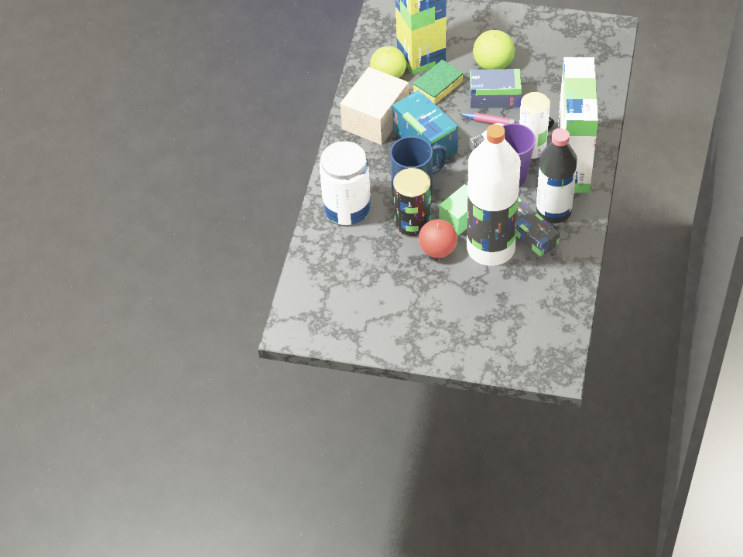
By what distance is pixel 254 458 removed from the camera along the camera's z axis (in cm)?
329.9

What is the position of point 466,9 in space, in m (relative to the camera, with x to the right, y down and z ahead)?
(0.195, -0.553, 3.168)

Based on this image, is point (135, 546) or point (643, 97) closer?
point (135, 546)

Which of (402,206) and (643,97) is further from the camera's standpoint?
(643,97)

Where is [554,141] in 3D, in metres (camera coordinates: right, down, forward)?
(0.318, -0.239, 2.678)

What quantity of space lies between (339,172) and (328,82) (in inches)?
50.09

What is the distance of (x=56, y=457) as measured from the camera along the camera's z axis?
10.889 ft

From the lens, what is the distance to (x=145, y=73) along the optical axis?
4.001m

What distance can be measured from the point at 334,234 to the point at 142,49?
1439mm

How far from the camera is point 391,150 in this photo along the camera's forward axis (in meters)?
2.802

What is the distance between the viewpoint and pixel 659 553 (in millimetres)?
3009

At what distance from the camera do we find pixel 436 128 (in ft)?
9.435

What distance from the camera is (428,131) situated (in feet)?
9.419

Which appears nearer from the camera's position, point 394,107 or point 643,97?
point 394,107

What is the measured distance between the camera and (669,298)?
3.511 metres

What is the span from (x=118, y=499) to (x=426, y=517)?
2.136ft

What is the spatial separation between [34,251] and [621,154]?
143.7cm

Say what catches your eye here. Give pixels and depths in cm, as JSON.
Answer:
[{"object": "can", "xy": [535, 119], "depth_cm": 282.6}, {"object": "jar", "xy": [345, 182], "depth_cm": 273.8}]
